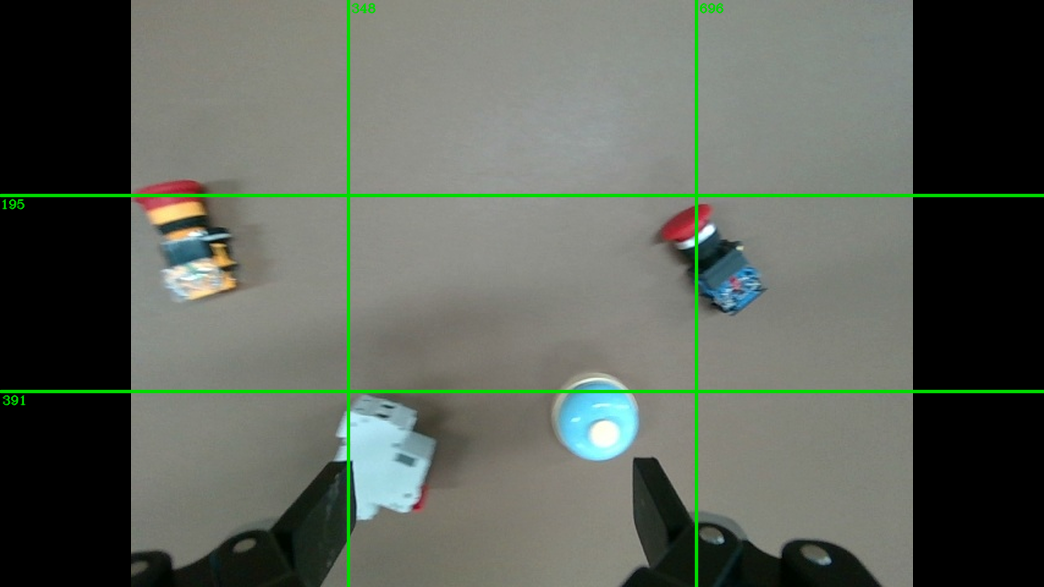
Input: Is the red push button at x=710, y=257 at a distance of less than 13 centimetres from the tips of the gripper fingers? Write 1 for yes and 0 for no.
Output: 0
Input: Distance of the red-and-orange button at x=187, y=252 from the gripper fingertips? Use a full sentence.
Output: The distance from the fingertips to the red-and-orange button at x=187, y=252 is 27.4 centimetres.
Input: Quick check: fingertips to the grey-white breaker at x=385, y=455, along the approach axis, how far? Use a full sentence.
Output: The grey-white breaker at x=385, y=455 lies ahead of the gripper tips, along the gripper axis, by 16.2 centimetres.
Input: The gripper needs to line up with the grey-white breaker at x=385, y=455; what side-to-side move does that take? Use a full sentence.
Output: The TCP must translate sideways to align with the grey-white breaker at x=385, y=455, by 8.5 centimetres left.
